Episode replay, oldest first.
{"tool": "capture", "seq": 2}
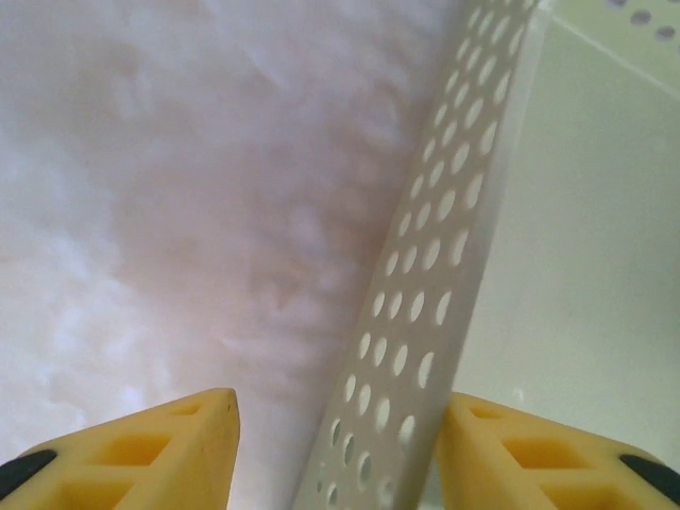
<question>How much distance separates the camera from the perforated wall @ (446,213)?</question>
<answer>Close to 4.5 inches.</answer>
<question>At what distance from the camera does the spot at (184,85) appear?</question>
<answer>I'd say 6.0 inches.</answer>
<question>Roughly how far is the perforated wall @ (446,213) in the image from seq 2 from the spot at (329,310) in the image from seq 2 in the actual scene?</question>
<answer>The distance is about 2.6 inches.</answer>
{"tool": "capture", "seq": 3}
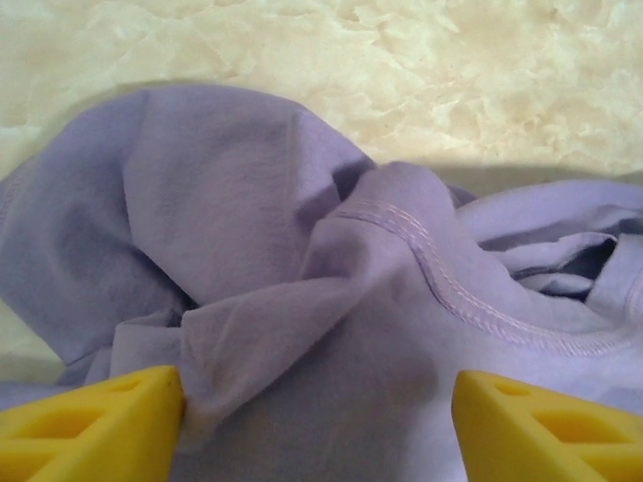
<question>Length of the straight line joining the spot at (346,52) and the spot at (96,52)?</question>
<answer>I'd say 5.5 inches.</answer>
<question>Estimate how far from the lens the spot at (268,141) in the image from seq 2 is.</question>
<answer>That's 6.3 inches.</answer>
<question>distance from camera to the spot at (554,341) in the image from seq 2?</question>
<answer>I'd say 7.3 inches.</answer>
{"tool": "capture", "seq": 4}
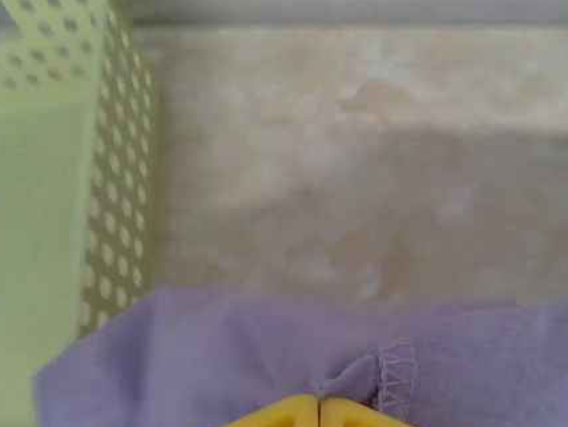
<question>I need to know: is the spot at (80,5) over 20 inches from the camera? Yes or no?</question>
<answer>no</answer>
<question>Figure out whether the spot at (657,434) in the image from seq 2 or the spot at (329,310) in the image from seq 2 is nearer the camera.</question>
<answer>The spot at (329,310) in the image from seq 2 is nearer the lens.</answer>
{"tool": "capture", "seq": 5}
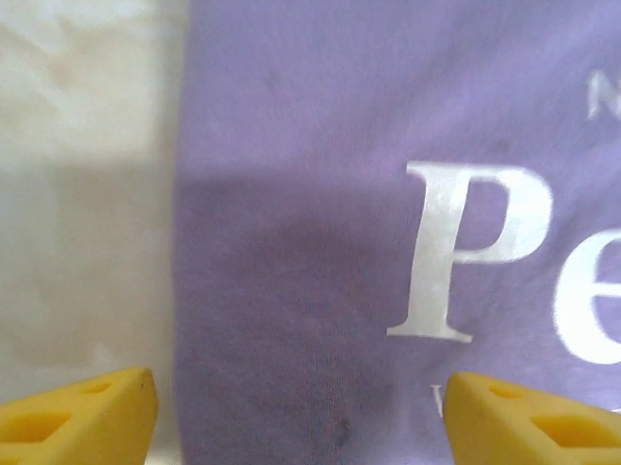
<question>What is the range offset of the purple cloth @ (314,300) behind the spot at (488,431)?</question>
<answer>1.4 inches more distance.</answer>
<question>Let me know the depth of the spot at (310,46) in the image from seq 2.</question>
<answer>6.6 inches from the camera.</answer>
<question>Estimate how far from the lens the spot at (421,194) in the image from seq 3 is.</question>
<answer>Looks like 4.7 inches.</answer>
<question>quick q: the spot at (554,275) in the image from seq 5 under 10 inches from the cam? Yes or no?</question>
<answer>yes</answer>
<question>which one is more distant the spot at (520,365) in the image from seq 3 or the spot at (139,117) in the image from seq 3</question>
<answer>the spot at (139,117) in the image from seq 3</answer>
